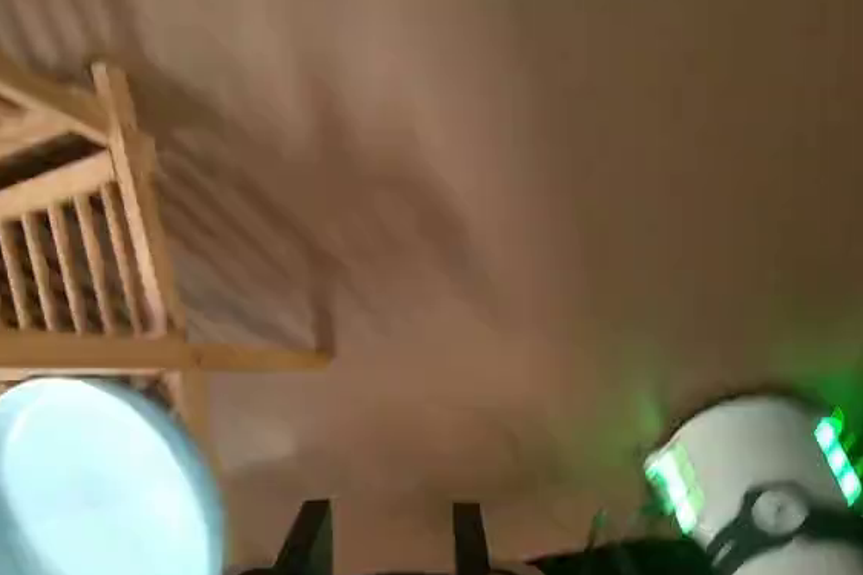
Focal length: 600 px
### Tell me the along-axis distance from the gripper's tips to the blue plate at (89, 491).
8.8 inches

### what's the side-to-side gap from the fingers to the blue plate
Left: 8.5 inches

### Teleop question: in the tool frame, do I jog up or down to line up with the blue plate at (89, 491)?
Down

